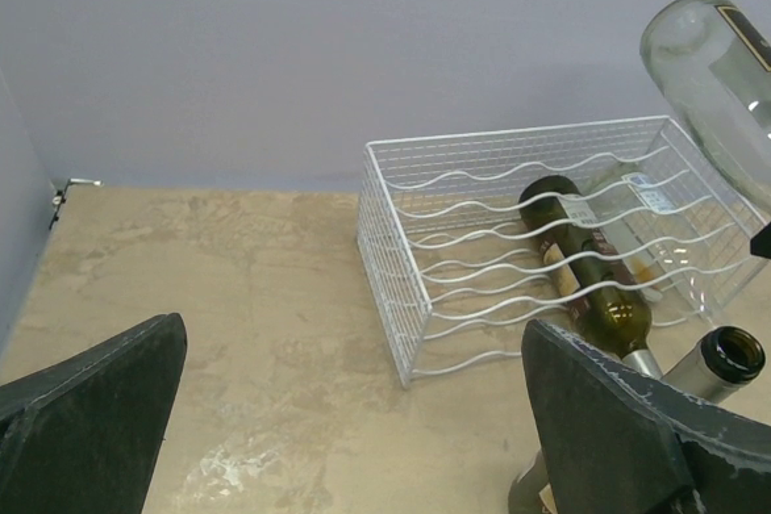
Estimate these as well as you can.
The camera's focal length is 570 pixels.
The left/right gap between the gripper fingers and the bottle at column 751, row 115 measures 0.290 m right.
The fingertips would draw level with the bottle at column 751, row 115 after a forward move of 0.274 m.
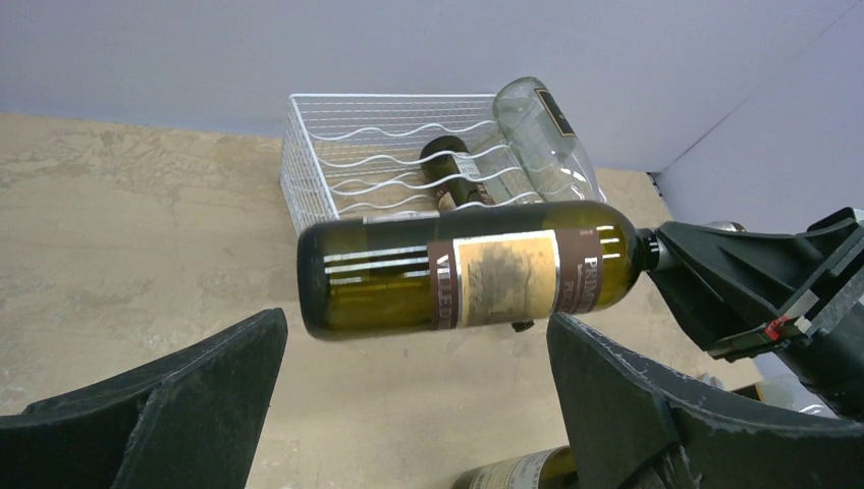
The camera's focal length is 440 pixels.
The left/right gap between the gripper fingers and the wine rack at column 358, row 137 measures 0.092 m left.
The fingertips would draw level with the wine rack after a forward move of 0.387 m.
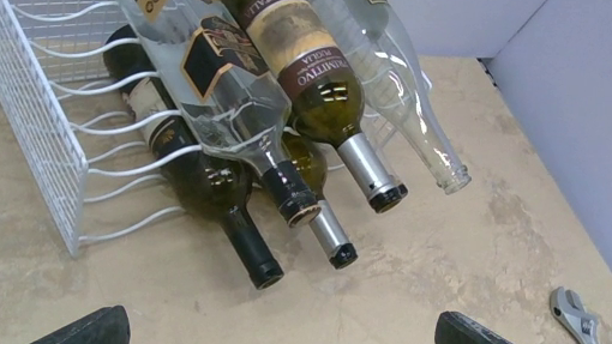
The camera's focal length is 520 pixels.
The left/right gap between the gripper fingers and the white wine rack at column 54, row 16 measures 0.216 m left.
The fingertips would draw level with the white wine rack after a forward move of 0.366 m.
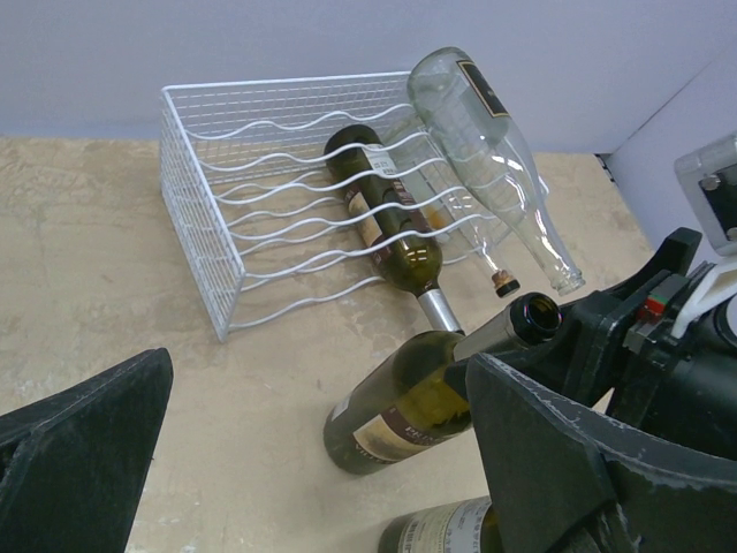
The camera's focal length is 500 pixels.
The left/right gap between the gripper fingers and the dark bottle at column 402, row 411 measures 0.048 m right.
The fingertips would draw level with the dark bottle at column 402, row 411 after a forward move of 0.079 m.
